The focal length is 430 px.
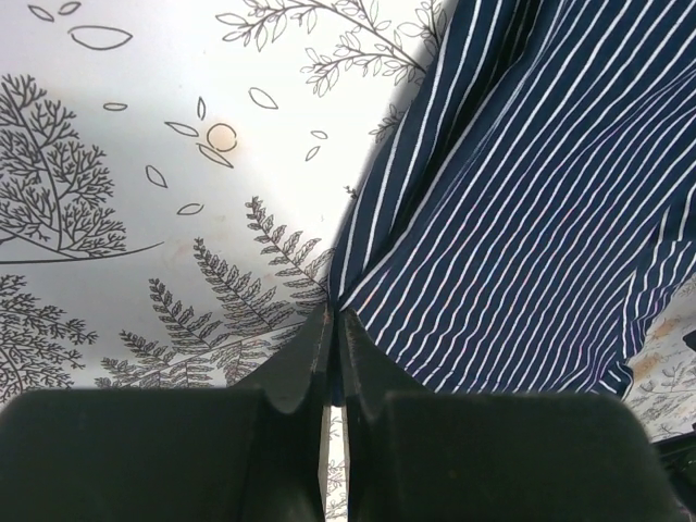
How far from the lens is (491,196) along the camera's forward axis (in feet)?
0.47

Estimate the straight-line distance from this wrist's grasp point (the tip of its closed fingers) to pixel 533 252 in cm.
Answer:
8.3

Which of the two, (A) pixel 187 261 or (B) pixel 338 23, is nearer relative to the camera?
(B) pixel 338 23

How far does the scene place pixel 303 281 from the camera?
0.14 m

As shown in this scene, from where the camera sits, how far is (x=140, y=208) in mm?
110

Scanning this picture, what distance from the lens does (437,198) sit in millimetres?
136

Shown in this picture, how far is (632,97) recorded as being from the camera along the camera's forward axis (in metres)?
0.14

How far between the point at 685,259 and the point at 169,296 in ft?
0.74

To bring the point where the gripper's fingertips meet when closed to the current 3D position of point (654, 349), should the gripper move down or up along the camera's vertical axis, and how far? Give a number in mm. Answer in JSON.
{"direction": "down", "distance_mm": 37}

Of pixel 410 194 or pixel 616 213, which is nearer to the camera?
pixel 410 194

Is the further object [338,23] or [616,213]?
[616,213]

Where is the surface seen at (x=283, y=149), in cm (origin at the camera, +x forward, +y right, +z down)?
(11.5, -1.5, -3.1)

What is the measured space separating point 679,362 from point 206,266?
34.2cm

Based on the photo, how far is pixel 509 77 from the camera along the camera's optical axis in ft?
0.40

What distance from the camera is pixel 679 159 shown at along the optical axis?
0.551 feet

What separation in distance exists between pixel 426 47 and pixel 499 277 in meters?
0.09

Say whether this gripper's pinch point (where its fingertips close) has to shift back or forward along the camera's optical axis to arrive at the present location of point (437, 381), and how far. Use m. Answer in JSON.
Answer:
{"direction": "forward", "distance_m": 0.037}

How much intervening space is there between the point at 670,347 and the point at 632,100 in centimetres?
21.7

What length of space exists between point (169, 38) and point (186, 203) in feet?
0.13

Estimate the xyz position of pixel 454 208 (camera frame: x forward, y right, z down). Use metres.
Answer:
(0.142, 0.038, -0.019)

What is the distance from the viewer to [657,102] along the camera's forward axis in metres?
0.15

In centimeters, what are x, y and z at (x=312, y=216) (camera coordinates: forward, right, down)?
(13.0, -0.8, -1.5)

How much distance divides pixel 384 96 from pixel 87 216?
0.08m

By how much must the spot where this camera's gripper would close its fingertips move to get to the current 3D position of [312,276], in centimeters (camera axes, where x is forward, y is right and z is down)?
(-0.7, -0.8, -1.4)

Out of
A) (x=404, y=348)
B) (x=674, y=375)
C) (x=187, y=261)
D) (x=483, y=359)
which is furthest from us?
(x=674, y=375)

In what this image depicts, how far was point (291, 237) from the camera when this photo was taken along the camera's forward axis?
0.13 m

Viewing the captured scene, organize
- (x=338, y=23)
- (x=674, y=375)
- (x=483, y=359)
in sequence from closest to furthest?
(x=338, y=23) < (x=483, y=359) < (x=674, y=375)
